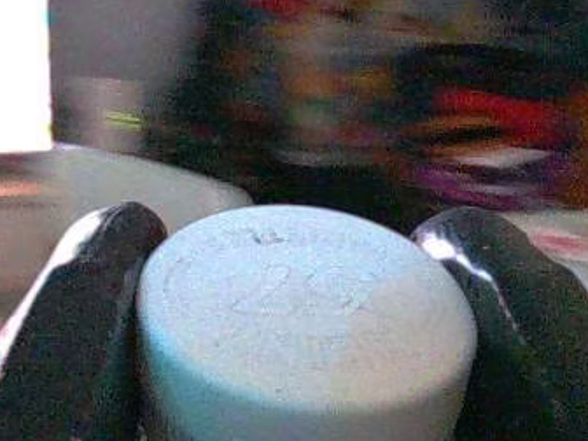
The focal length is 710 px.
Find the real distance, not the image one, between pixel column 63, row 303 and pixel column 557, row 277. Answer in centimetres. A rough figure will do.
~5 cm
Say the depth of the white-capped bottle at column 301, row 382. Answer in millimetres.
~65 mm
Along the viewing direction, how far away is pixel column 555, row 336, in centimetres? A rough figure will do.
~7 cm
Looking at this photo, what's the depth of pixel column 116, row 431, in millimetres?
~65 mm
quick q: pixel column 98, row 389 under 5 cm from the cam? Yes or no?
no
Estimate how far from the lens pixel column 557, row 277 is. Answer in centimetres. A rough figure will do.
~8 cm
